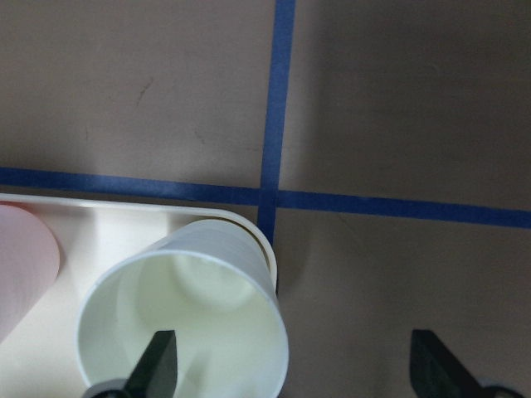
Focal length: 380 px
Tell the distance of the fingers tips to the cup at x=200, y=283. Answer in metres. 0.080 metres
